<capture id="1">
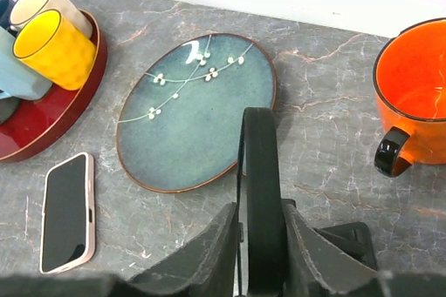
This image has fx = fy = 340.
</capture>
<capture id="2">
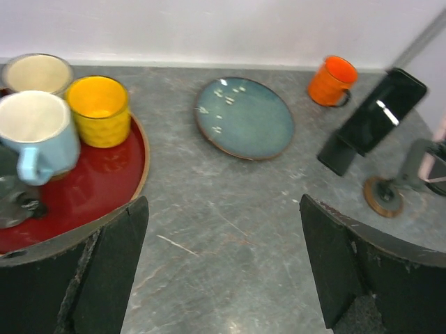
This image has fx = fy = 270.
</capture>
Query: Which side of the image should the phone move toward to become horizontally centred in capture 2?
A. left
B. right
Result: A
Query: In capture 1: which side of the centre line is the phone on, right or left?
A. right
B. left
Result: B
